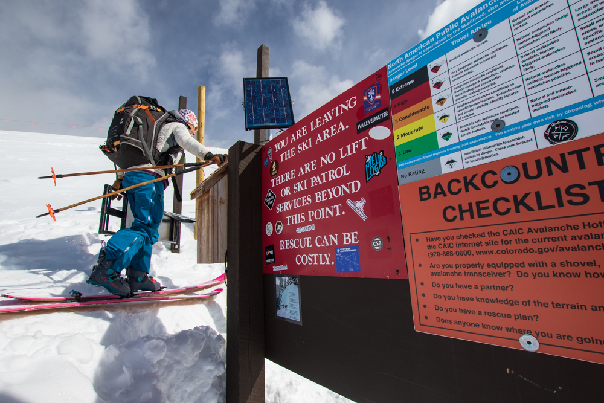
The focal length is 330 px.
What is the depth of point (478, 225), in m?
1.049
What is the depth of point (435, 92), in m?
1.180
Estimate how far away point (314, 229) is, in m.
1.484
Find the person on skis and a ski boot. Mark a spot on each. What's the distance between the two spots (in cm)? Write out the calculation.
Person on skis: pixel (146, 212), depth ~ 232.9 cm
Ski boot: pixel (108, 277), depth ~ 214.3 cm
Offset across the image ~ 43.8 cm
Depth offset = 232.9 - 214.3 = 18.6 cm
Distance = sqrt(offset across the image**2 + depth offset**2) = sqrt(43.8**2 + 18.6**2) = 47.6 cm
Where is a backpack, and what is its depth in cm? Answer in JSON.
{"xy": [138, 133], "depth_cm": 240.1}
